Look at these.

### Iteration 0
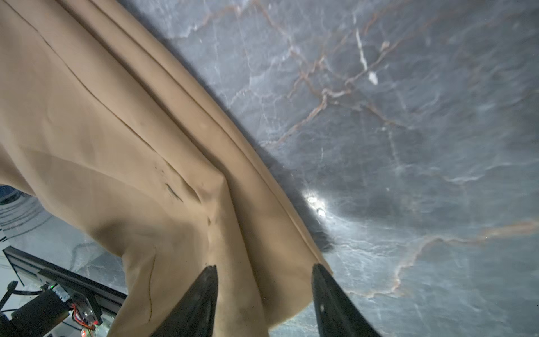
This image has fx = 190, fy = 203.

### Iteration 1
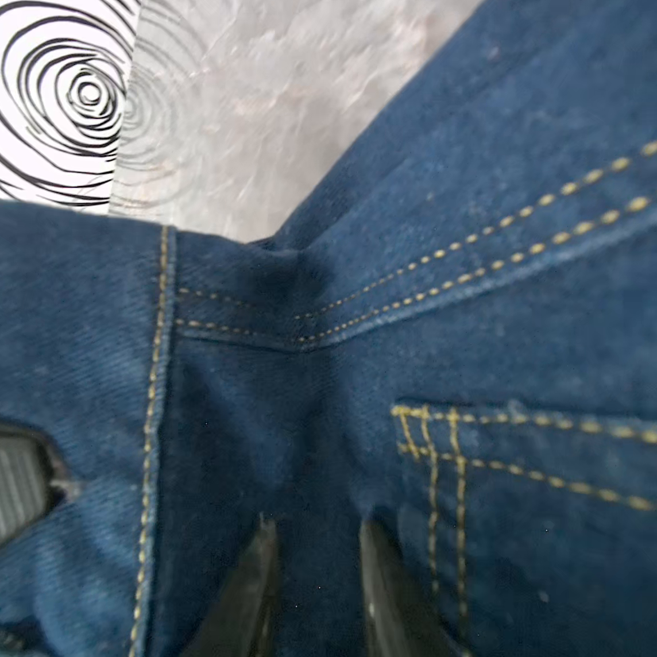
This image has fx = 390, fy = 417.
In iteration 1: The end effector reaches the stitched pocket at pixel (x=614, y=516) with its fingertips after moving 1.6 inches to the right, 1.6 inches up and 1.0 inches back.
